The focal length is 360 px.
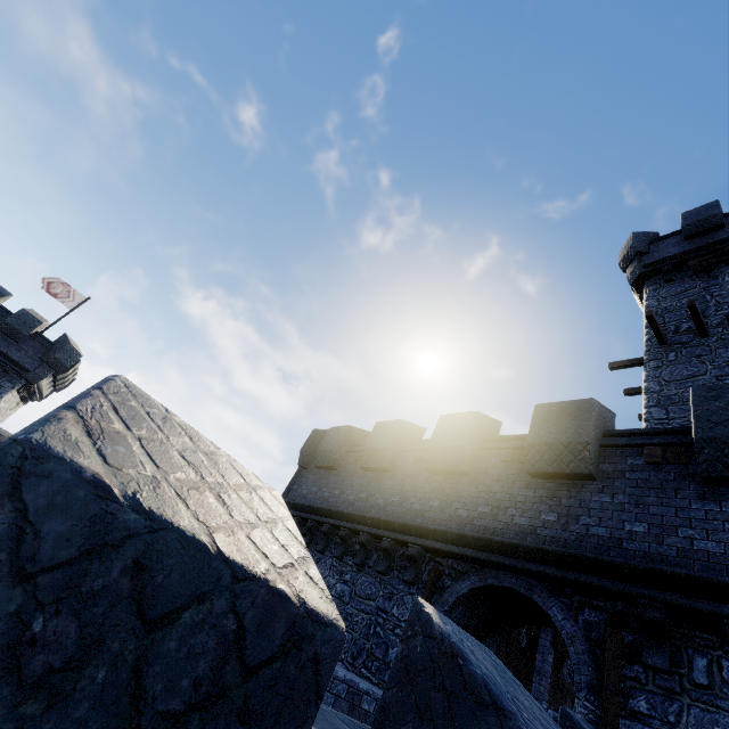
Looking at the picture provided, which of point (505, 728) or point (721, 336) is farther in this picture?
point (721, 336)

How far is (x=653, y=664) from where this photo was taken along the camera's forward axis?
17.5 ft

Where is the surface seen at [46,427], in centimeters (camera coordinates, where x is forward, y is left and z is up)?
(108, 94, -19)

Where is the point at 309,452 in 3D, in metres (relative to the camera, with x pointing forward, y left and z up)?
(16.12, 2.44, -3.91)

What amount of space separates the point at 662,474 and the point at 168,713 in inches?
327

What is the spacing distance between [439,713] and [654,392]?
583 inches

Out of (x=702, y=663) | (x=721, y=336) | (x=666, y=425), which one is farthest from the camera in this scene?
(x=721, y=336)

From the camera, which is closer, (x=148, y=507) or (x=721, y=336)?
(x=148, y=507)

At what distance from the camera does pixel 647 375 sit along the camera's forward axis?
14.0 m

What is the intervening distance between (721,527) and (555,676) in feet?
44.1

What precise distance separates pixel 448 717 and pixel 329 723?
80 centimetres

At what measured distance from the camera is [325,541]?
40.0ft

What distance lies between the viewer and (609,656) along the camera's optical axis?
5684 millimetres

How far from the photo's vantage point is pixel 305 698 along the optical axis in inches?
50.9

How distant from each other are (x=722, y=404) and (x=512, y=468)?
411cm

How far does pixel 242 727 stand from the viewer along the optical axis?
3.77 feet

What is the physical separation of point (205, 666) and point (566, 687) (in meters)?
20.5

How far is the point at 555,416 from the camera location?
8.48 meters

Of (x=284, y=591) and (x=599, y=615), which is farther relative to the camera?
(x=599, y=615)

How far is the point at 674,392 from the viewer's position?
12.8m

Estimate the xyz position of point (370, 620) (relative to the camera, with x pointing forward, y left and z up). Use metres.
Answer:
(9.12, -0.16, -6.40)

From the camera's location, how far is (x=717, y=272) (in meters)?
15.1

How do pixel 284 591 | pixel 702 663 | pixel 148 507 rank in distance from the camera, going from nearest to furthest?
pixel 148 507 → pixel 284 591 → pixel 702 663
